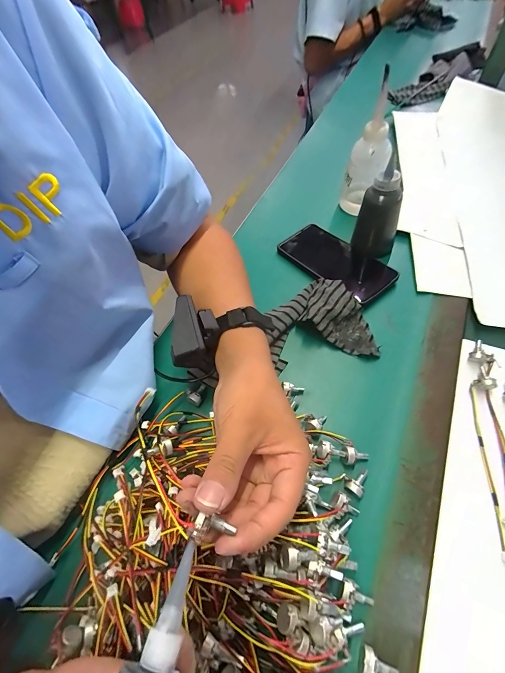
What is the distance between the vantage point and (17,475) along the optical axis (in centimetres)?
25.8

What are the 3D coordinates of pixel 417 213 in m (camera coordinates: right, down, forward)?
(0.555, -0.413, 1.008)

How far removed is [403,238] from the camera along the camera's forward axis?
44.7 centimetres

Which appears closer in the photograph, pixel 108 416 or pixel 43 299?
pixel 43 299

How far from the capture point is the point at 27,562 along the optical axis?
0.23 metres

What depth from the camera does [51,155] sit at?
0.19m

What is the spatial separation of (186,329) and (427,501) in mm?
267

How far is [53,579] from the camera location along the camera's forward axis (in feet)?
0.85

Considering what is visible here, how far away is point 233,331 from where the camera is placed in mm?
290

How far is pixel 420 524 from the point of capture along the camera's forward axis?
259mm

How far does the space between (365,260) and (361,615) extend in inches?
16.89

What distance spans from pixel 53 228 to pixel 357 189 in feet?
1.50

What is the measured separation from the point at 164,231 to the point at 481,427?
0.39 m

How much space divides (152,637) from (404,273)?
0.44 meters

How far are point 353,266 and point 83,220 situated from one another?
1.344ft

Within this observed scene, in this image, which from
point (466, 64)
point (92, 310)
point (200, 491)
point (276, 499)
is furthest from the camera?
point (466, 64)

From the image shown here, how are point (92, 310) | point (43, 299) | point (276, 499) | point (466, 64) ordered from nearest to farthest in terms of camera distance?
point (276, 499), point (43, 299), point (92, 310), point (466, 64)

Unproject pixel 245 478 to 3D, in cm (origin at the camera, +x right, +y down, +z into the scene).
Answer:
(-0.5, 10.8, 22.8)

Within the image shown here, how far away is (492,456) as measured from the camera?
0.29 m

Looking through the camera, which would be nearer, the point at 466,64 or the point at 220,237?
the point at 220,237

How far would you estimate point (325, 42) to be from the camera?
46.29 inches

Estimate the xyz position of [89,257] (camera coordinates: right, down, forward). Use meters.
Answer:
(-0.126, -0.062, 0.234)

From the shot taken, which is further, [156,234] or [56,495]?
[156,234]
